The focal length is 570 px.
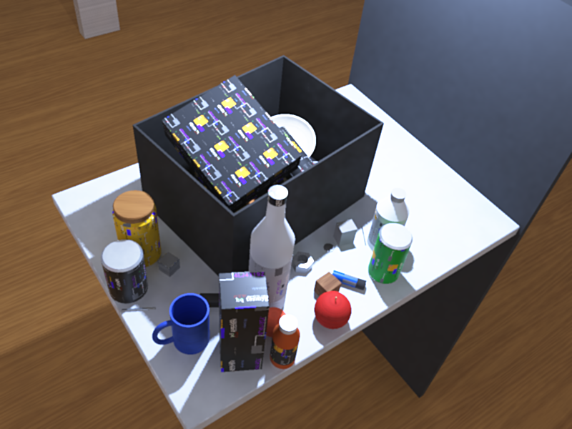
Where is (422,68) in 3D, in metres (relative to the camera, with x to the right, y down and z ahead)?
(0.326, -0.349, 1.371)

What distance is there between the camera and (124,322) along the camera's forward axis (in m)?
1.074

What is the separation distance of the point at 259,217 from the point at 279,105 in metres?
0.454

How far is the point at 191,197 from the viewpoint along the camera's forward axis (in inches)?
41.65

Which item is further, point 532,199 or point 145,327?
point 532,199

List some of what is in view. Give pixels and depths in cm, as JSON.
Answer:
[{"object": "box", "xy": [242, 320], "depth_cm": 88.9}, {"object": "can", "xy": [124, 271], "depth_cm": 100.9}, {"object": "battery", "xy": [349, 279], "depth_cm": 114.6}, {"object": "block", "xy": [344, 232], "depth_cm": 119.4}]

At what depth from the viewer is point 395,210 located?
1134 millimetres

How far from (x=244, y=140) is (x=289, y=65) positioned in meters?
0.309

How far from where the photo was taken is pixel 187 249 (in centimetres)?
118.6

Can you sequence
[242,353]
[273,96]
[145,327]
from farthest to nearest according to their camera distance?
[273,96], [145,327], [242,353]

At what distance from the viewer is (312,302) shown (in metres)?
1.125

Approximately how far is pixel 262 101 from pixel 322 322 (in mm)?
555

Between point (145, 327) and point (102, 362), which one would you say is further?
point (102, 362)

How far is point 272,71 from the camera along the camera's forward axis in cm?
129.8

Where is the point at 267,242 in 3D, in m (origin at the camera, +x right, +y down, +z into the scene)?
(-0.030, 0.046, 0.950)

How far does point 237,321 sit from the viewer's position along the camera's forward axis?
2.915ft

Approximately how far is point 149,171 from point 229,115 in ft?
0.677

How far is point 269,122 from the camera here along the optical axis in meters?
1.089
